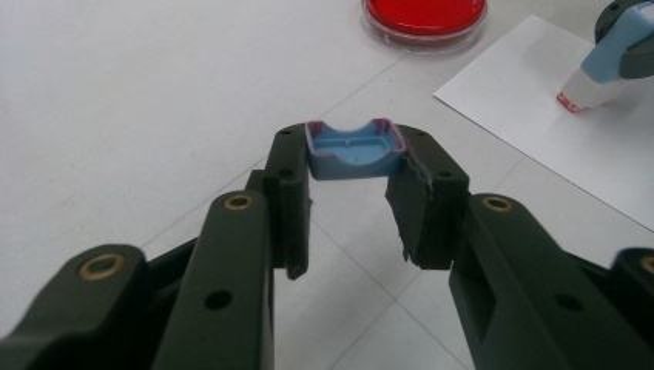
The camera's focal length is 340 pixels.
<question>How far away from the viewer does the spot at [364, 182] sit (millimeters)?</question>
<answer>161</answer>
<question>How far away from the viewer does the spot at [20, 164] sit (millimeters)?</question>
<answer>177</answer>
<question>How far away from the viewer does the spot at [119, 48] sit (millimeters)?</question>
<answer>228</answer>
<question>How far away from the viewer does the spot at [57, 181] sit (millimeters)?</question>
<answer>170</answer>
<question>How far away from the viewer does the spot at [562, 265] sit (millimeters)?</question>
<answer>54</answer>
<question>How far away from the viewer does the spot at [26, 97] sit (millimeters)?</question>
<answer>205</answer>
